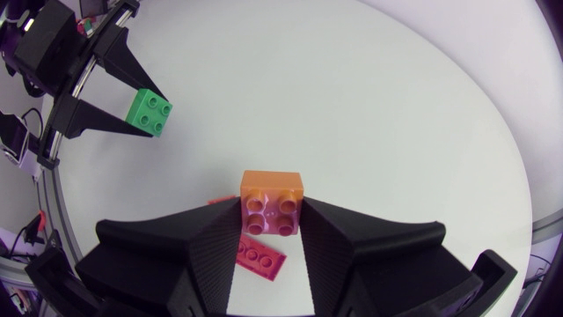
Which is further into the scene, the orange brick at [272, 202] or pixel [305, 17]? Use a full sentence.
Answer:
When the orange brick at [272, 202] and pixel [305, 17] are compared by camera distance, the farther is pixel [305, 17].
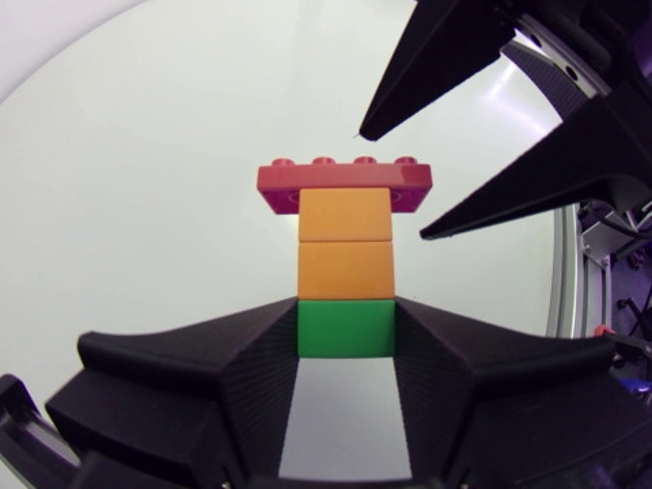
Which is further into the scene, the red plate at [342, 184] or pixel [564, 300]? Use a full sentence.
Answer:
When the red plate at [342, 184] and pixel [564, 300] are compared by camera distance, the farther is pixel [564, 300].
